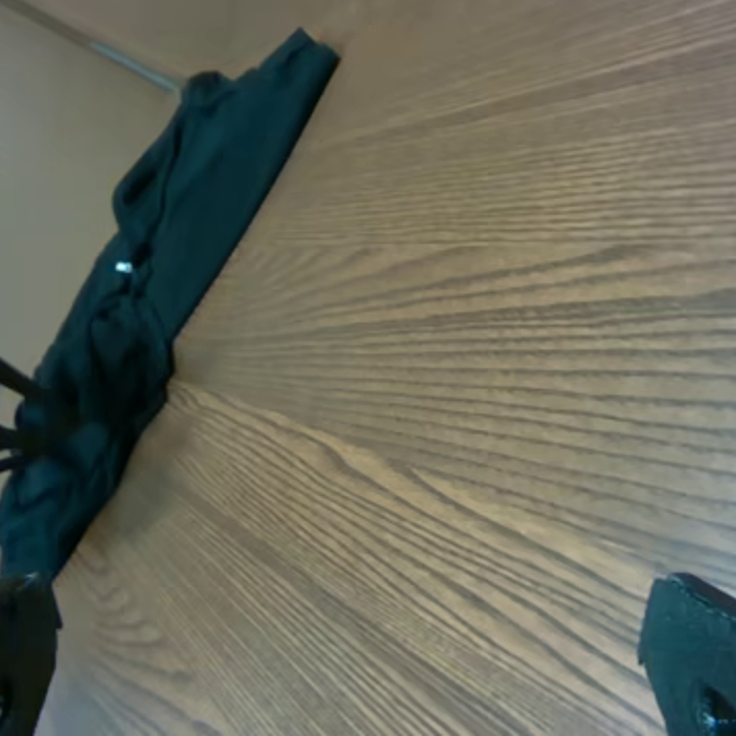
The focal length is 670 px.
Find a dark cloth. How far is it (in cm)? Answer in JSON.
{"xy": [193, 191], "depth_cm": 64.7}
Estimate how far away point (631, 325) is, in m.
0.27
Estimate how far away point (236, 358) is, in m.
0.50
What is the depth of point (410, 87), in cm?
46.2
